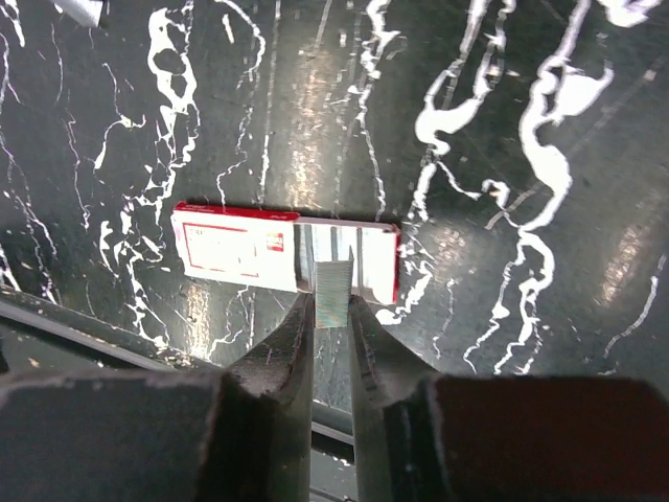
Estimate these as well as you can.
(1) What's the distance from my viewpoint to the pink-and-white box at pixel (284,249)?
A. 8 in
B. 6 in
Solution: A. 8 in
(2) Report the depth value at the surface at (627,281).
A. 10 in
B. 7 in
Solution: B. 7 in
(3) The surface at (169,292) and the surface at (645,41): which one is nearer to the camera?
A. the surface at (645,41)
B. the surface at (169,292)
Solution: A. the surface at (645,41)
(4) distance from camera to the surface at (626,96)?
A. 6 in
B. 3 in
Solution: A. 6 in
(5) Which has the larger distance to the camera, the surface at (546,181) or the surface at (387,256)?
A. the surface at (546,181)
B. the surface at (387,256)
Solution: B. the surface at (387,256)
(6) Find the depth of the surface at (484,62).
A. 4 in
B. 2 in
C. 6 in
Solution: C. 6 in
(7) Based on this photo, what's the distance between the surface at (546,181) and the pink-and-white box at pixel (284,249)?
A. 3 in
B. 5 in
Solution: B. 5 in
